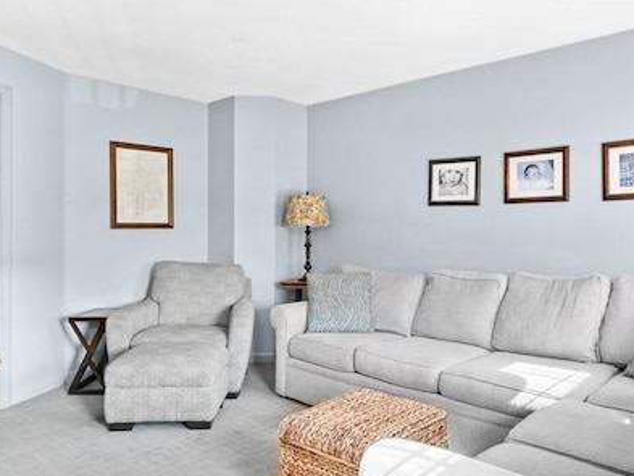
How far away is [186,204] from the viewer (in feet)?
15.7

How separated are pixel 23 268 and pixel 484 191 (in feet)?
10.9

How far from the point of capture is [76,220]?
410 cm

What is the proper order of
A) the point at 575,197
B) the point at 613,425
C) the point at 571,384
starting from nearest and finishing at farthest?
the point at 613,425 < the point at 571,384 < the point at 575,197

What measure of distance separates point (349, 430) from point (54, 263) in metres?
2.86

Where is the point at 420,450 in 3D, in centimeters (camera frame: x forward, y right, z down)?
(127, 26, 53)

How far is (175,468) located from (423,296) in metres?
1.99

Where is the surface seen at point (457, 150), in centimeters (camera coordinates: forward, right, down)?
(387, 106, -65)

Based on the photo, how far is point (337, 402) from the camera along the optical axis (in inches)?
93.0

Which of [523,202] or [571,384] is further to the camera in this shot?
[523,202]

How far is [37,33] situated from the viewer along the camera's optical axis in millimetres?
3219

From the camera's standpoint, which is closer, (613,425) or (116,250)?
(613,425)

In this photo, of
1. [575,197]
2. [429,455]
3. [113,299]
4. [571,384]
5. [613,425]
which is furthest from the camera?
[113,299]

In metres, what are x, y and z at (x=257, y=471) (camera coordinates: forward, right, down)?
(2.56, -0.30, 1.18)

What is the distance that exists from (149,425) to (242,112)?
2726mm

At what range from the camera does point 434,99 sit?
13.1 ft

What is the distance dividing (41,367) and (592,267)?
3.88 meters

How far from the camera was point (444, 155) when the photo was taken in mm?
3936

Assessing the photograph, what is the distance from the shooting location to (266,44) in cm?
340

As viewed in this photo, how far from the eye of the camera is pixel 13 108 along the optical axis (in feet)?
11.7

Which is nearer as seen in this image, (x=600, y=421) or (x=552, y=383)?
(x=600, y=421)

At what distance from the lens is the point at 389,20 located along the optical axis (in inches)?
118

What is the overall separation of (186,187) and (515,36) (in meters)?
3.01
